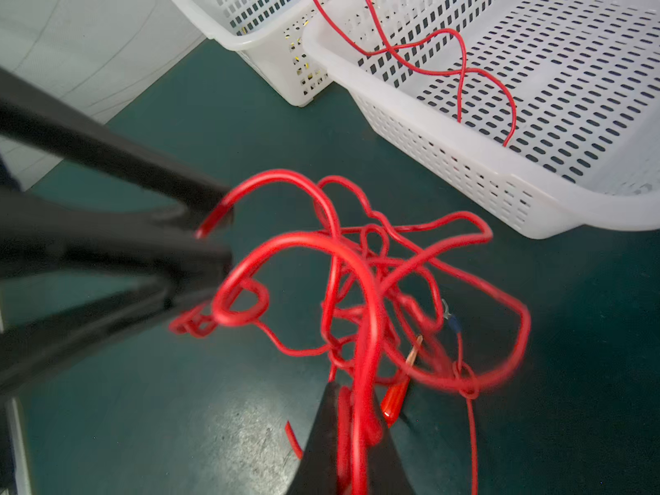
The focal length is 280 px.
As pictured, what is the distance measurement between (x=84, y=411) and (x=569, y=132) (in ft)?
1.615

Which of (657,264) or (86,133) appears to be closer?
(86,133)

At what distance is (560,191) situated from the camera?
116 mm

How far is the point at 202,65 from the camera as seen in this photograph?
470 mm

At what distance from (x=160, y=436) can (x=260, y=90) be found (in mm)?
388

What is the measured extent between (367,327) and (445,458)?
15.6 centimetres

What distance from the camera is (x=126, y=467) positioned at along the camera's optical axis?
0.238 metres

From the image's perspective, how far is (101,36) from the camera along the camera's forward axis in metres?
0.439

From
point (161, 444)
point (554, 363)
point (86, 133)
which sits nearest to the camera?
point (86, 133)

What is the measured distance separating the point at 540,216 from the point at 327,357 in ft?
0.577

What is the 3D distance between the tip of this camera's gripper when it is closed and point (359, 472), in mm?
37

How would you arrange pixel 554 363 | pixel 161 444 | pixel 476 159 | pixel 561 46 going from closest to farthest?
pixel 476 159
pixel 554 363
pixel 161 444
pixel 561 46

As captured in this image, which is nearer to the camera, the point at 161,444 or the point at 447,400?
the point at 447,400

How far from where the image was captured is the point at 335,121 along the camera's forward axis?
12.84 inches

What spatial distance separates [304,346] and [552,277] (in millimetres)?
194

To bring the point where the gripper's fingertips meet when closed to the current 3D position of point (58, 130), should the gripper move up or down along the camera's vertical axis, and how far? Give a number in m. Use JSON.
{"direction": "up", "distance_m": 0.068}

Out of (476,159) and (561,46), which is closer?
(476,159)

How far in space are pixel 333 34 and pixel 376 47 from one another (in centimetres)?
5.8

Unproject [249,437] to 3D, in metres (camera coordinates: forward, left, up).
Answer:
(0.217, 0.060, -0.134)

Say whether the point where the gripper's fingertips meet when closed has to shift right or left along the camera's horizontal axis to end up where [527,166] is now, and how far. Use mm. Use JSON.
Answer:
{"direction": "right", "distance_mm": 88}

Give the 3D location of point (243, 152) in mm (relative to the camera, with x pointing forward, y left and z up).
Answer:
(352, 106, 112)

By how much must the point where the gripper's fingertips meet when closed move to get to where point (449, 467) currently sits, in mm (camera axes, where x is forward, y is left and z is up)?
(76, -70, -80)

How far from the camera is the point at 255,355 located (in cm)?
24.1

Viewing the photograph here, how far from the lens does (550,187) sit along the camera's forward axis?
0.117 metres

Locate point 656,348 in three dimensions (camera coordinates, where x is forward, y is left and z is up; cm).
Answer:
(16.1, -20.2, -5.9)

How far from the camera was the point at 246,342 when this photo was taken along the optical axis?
0.814 ft

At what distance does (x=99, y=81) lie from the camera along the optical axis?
0.465 m
